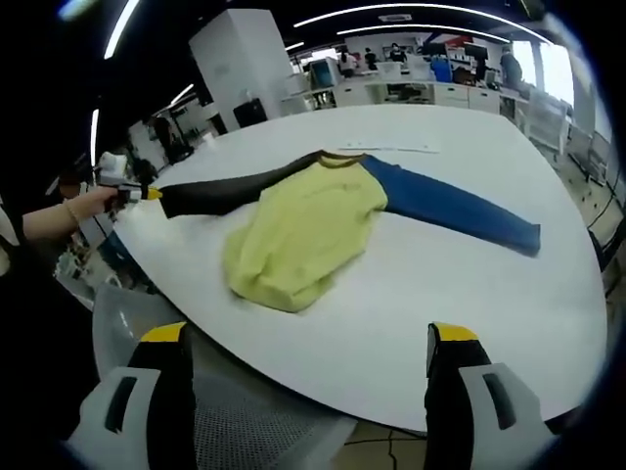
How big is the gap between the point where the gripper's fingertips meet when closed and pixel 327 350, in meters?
0.118

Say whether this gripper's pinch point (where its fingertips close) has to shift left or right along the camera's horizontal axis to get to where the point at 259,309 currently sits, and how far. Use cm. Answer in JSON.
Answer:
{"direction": "left", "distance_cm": 8.3}

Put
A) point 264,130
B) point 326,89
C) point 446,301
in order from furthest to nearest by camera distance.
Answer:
point 326,89, point 264,130, point 446,301

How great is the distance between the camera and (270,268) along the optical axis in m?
0.316

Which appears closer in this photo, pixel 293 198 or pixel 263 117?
pixel 293 198

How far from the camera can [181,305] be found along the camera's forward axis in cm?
32.5

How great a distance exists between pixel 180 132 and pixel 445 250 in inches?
271.08

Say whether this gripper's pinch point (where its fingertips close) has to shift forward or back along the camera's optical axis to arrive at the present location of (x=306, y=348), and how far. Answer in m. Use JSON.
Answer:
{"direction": "forward", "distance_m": 0.096}

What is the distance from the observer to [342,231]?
12.50 inches

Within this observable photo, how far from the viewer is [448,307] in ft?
0.650

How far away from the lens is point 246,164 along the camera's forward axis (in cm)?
70.7

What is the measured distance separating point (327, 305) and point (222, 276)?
203 millimetres

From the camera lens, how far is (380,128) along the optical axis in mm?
623

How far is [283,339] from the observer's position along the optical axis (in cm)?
24.0

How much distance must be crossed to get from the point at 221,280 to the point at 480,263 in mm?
420

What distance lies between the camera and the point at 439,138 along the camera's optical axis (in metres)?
0.480

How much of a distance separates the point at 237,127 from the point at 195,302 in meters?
3.384

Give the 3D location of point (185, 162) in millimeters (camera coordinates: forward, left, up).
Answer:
(1296, 936, 560)

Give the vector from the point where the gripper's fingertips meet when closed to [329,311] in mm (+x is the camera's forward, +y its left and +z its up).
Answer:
(123, -14, -41)

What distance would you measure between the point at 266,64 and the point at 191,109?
3.439 meters

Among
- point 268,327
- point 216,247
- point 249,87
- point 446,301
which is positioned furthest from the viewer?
point 249,87

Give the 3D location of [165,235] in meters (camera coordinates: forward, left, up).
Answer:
(0.546, 0.455, 0.002)

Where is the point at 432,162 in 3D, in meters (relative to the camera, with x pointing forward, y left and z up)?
(0.407, -0.294, 0.176)

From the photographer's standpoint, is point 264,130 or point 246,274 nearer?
point 246,274

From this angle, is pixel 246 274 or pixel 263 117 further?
pixel 263 117

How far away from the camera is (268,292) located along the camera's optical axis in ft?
0.929

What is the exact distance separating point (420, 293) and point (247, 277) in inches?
9.42
